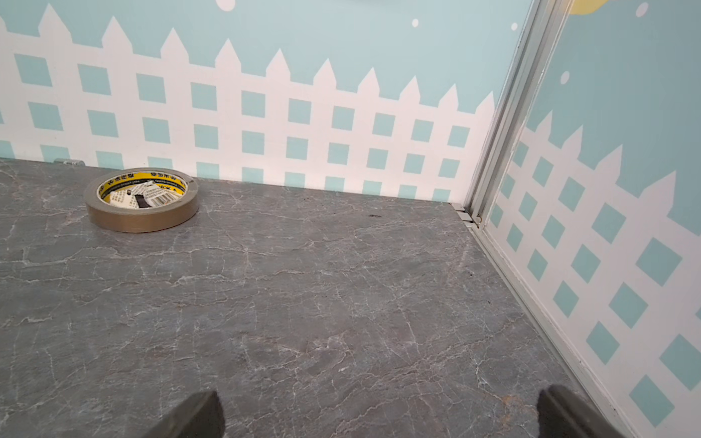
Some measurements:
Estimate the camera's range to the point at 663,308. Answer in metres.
Looking through the camera, the point at 663,308 is about 0.26 metres away.

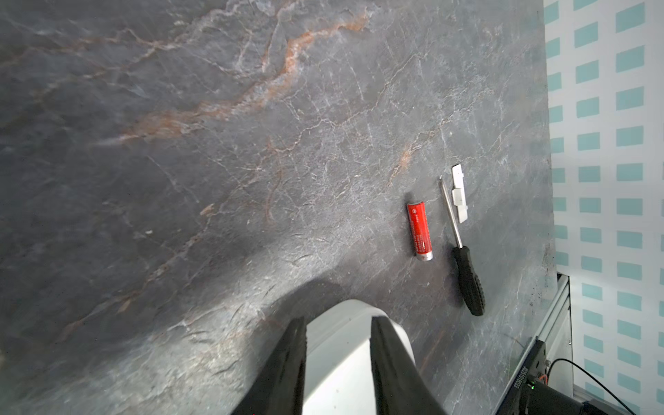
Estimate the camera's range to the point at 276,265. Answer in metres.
Looking through the camera, the point at 276,265 is about 0.13 metres away.

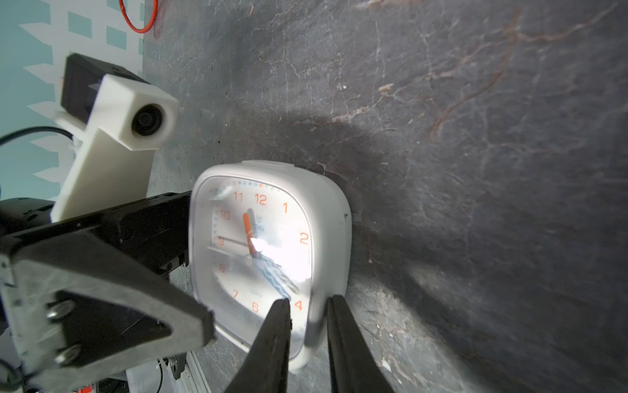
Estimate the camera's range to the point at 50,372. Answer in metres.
Looking through the camera, the point at 50,372 is about 0.10 metres away.

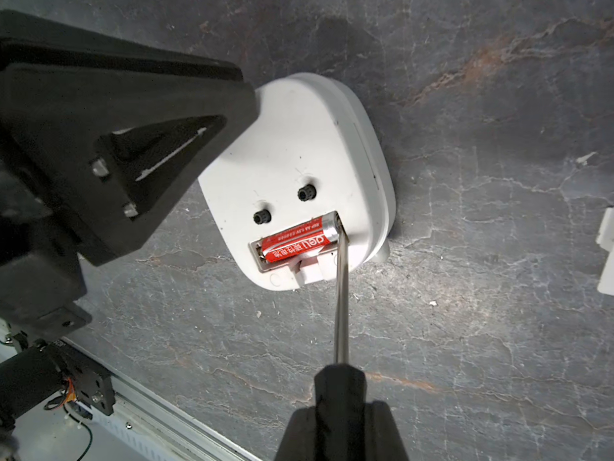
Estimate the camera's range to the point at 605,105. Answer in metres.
Looking through the camera, the point at 605,105 is about 0.12 metres away.

